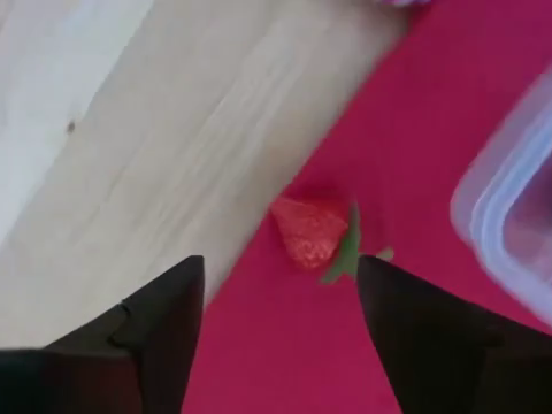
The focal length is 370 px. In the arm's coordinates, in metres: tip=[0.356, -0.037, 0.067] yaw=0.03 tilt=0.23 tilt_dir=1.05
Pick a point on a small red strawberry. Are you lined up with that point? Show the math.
Small red strawberry: pixel (313, 234)
Spot straight below the gripper: (253, 228)
Offset right in the picture ≈ 0.024 m
Offset up in the picture ≈ 0.000 m
Picture right, in the arm's axes = (cos(yaw), sin(yaw)) = (cos(0.03), sin(0.03)) = (1.000, 0.030)
Picture up, in the arm's axes = (-sin(yaw), cos(yaw)) = (-0.030, 1.000)
Move = offset right · picture right + offset up · picture up = 0.024 · (1.000, 0.030) + 0.000 · (-0.030, 1.000) = (0.024, 0.001) m
Goal = tip + move = (0.356, -0.037) + (0.024, 0.001) = (0.380, -0.036) m
Length of the move = √(0.024² + 0.001²) = 0.024 m
Lined up (within 0.02 m)? 0.024 ≥ 0.02, so no
